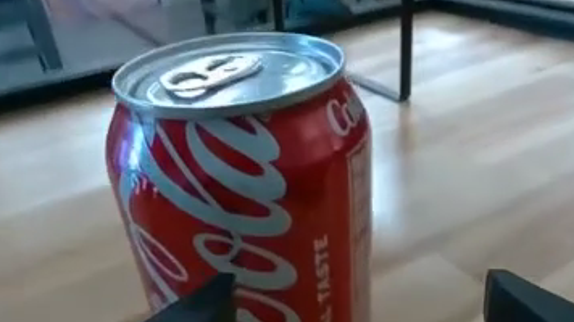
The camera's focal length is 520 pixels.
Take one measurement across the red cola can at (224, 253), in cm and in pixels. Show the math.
Real size ~ 5.8 cm
Edge pixels: (134, 253), (370, 253)
Apparent size = 370 - 134 = 236 px
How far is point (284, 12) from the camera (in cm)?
57.5
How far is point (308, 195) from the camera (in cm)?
11.2
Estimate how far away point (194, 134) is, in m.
0.106
